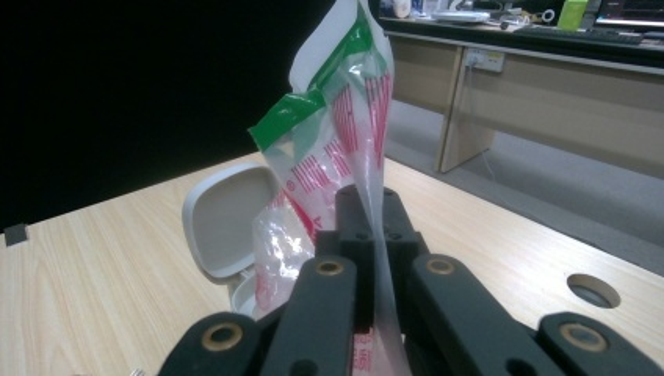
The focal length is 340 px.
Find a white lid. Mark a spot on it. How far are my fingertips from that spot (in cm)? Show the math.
Where the fingertips would meet: pixel (358, 214), depth ≈ 11.2 cm
White lid: pixel (229, 198), depth ≈ 22.6 cm
Ahead = object depth - fingertip depth = 22.6 - 11.2 = 11.4 cm
Right of the fingertips ≈ -7.6 cm
Down from the fingertips ≈ -0.2 cm
Straight-line distance = √(ahead² + right² + down²) = √(11.4² + (-7.6)² + (-0.2)²) = 13.7 cm
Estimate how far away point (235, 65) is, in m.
0.752
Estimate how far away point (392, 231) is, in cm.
8.7
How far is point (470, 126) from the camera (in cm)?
187.7
